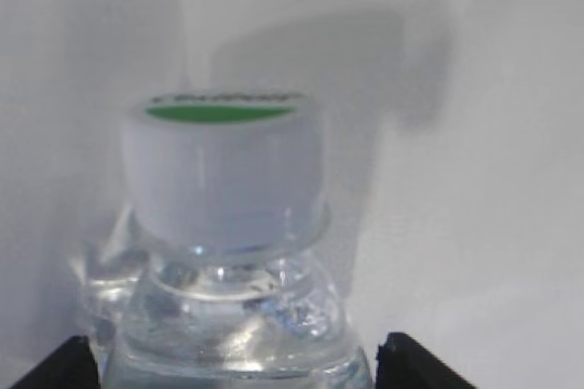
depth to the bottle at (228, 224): 0.119 meters
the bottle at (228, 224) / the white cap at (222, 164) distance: 0.014 meters
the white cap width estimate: 0.044 meters
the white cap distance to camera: 0.114 meters
